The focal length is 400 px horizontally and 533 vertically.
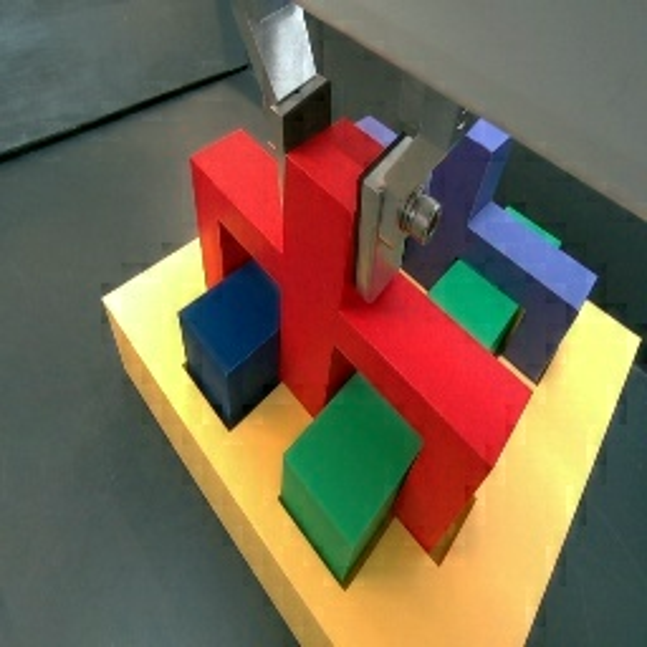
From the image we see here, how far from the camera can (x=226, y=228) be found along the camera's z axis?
190mm

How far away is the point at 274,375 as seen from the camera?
0.640 feet

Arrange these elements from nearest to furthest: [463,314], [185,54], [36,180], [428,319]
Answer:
[428,319], [463,314], [36,180], [185,54]

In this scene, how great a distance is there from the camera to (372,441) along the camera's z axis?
0.514 ft

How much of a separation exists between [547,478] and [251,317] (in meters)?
0.15

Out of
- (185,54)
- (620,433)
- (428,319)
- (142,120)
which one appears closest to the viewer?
(428,319)

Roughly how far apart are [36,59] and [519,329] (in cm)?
45.2

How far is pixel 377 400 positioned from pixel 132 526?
14.4cm

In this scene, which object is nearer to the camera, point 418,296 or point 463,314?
point 418,296

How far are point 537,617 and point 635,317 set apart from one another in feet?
0.64

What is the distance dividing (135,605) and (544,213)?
344mm

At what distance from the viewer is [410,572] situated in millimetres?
159

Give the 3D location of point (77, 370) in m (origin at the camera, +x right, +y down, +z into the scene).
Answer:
(-0.156, 0.023, 0.256)

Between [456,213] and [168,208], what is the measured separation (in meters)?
0.25

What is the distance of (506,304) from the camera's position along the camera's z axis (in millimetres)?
207

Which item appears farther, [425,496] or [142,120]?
[142,120]

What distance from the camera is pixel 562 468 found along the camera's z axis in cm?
19.0

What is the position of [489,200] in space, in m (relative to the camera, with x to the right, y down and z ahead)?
(0.100, -0.053, 0.226)

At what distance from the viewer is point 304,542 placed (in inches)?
6.37

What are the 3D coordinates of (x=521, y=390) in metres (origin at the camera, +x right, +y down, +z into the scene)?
(0.069, 0.017, 0.132)

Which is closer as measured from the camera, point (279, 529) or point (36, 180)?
point (279, 529)

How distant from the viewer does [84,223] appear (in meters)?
0.33

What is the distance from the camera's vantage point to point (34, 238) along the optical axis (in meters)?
0.31
